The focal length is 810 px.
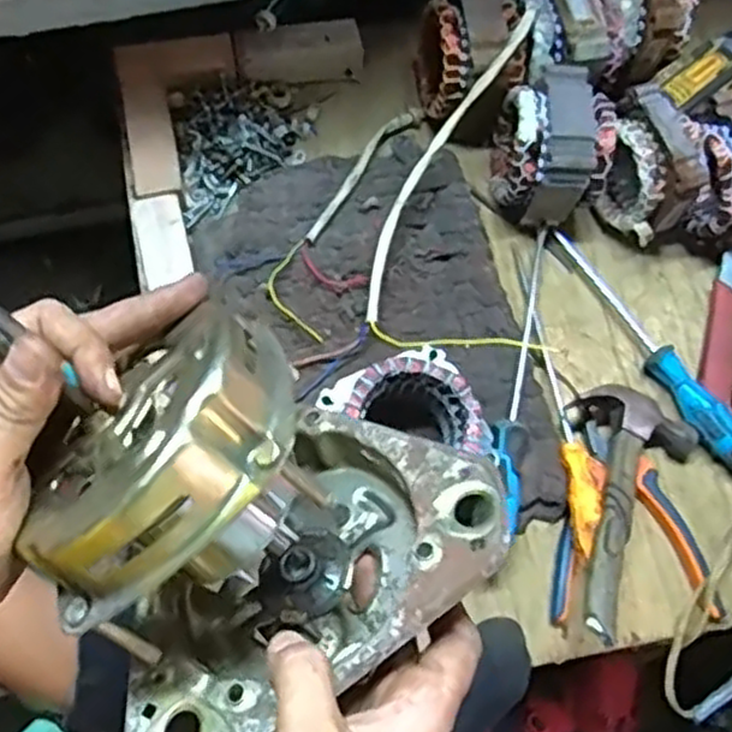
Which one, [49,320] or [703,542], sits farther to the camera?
[703,542]

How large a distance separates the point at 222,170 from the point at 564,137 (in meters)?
0.289

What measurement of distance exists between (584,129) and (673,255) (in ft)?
0.517

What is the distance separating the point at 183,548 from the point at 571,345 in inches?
20.42

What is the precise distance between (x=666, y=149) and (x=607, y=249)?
10.5cm

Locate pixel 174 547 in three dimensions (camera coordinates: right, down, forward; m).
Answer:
(-0.060, 0.057, 0.249)

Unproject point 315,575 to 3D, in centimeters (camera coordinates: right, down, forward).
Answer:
(-2.2, 8.9, 34.4)

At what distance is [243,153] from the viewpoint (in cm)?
70.6

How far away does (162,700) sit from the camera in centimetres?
30.5

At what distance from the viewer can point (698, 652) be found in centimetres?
82.5

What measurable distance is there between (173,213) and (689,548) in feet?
1.607

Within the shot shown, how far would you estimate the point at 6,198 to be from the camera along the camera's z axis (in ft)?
3.413

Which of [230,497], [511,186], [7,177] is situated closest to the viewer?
[230,497]

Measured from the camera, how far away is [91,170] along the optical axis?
42.70 inches

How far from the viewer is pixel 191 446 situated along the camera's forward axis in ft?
0.815

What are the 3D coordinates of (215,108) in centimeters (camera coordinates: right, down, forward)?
(-13.3, -22.8, 71.0)

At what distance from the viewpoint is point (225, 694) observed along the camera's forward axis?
0.972ft

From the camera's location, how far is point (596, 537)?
59.0cm

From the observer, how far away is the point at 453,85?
27.71 inches

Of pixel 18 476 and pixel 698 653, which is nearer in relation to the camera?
pixel 18 476

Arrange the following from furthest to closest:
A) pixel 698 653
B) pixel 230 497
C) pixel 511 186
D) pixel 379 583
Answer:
pixel 698 653
pixel 511 186
pixel 379 583
pixel 230 497

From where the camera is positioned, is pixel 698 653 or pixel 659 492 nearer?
pixel 659 492

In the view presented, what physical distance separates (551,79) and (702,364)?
27.0 centimetres
